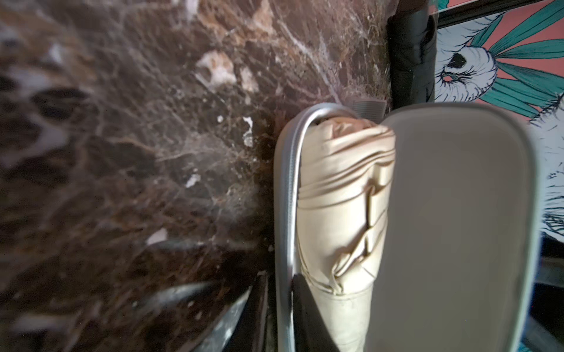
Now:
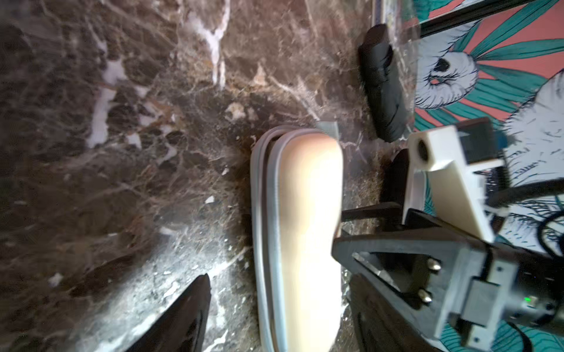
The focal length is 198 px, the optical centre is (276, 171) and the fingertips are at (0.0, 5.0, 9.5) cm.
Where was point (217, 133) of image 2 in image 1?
[177, 106]
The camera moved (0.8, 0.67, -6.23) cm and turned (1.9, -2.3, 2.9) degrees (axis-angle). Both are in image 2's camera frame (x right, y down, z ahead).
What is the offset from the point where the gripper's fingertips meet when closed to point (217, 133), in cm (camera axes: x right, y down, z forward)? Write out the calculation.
Same point in image 1: (177, 106)
Lens distortion: small
Without the rotation = (177, 106) rotated by (-1.9, 2.3, -2.9) degrees = (185, 119)
Shift in x = 185 - 217 = -32 px
Pixels from centre = 185 - 276 = -91 px
Depth = (focal length × move right - pixels from centre × move ahead) / shift = (198 × 0.8 - (-91) × (-6.23)) / (-32) = (158.4 - 566.93) / (-32) = -408.53 / (-32) = 12.8 cm
Right of the camera ≈ -3.8 cm
Down from the camera ≈ -2.2 cm
From the fingertips = (right, down, depth) - fingertips = (-3.8, -2.2, 12.8) - (0.0, 5.0, 9.5) = (-3.8, -7.2, 3.3) cm
Would closing now pinch that exact spot? no
